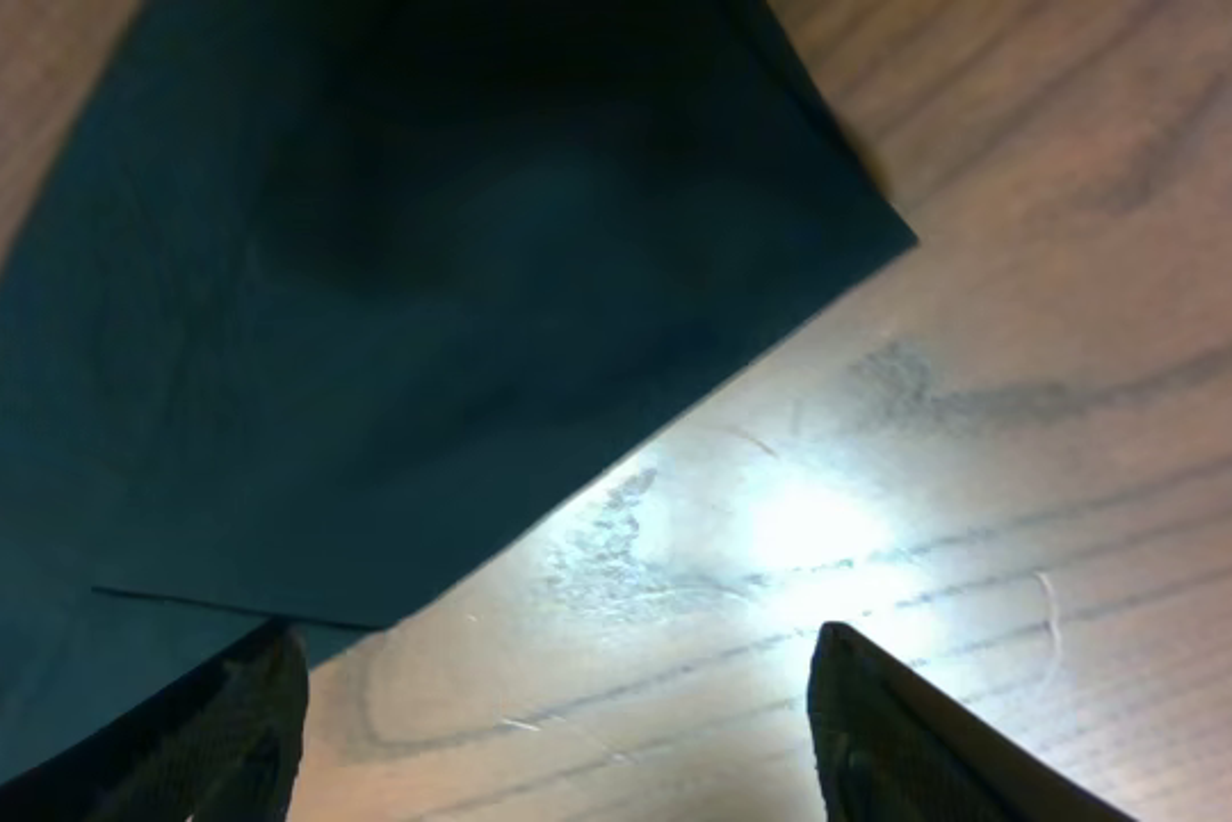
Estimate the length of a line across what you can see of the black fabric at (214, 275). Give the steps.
Actual size ≈ 12.8 cm
Edge pixels: (89, 106), (446, 589)
Size in pixels = √((446 - 89)² + (589 - 106)²) = 601 px
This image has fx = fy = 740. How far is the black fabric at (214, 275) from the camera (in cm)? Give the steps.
Depth = focal length × actual size / size in pixels = 740 × 12.8 / 601 = 15.8 cm
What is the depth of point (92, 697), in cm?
21.9
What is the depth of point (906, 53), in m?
0.124
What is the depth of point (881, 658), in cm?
8.1
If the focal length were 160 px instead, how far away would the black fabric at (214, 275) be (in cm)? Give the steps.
Depth = focal length × actual size / size in pixels = 160 × 12.8 / 601 = 3.4 cm
